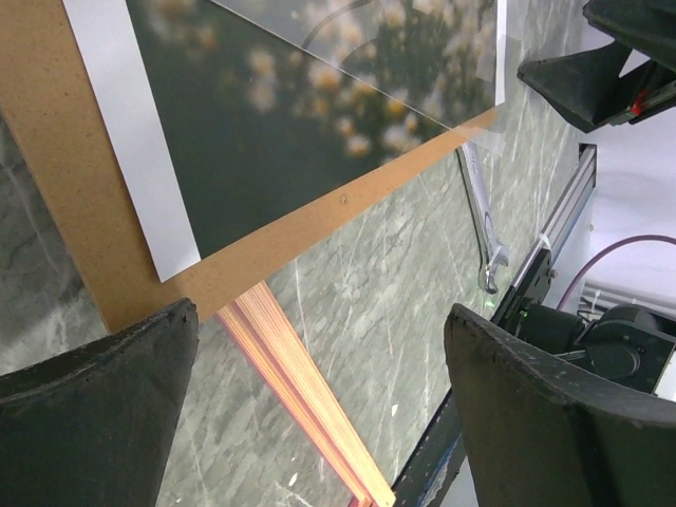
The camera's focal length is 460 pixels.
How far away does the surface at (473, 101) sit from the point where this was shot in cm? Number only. 30.5
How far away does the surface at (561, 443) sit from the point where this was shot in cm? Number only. 7.1
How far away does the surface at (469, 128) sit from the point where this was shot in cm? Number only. 30.7
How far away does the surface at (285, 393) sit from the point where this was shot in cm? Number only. 23.7
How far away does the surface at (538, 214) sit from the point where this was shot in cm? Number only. 51.0
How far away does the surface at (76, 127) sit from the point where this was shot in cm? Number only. 12.0
